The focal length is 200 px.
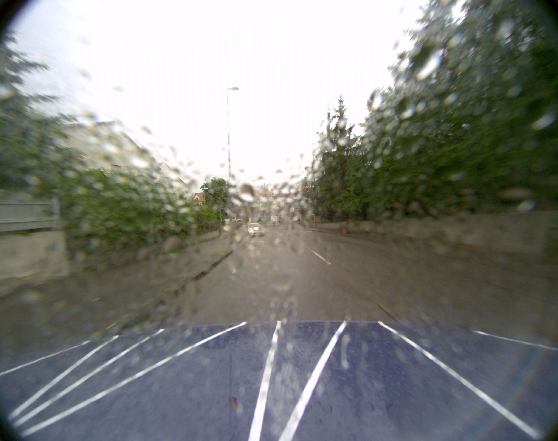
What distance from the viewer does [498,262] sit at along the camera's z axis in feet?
19.4

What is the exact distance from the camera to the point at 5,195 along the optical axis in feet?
13.1

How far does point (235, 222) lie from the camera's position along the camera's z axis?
54956mm

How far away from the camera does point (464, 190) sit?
7.73 m

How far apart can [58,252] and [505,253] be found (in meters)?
13.2

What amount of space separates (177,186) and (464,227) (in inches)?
1578

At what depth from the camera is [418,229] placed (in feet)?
34.6

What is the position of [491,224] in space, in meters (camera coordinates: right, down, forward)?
(7.64, 0.05, 7.09)

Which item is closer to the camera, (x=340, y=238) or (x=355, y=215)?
(x=340, y=238)

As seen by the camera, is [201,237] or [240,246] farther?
[201,237]

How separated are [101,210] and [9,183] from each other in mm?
3319

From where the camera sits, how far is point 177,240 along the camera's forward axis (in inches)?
434

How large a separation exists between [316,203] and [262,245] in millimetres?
15342

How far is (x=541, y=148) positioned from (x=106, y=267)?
12.1 meters

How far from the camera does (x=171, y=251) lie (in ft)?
33.5

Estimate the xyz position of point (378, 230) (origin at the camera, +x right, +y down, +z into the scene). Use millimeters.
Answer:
(7178, 559, 14324)

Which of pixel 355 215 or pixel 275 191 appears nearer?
pixel 355 215

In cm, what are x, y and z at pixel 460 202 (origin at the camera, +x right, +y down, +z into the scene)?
(721, -81, 784)

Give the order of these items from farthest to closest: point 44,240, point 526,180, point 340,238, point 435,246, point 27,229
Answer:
1. point 340,238
2. point 435,246
3. point 526,180
4. point 44,240
5. point 27,229

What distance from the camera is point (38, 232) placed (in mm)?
4691

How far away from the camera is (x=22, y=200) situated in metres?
4.35

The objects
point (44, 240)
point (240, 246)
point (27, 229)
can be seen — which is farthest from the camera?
point (240, 246)

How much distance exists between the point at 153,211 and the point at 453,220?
13208mm
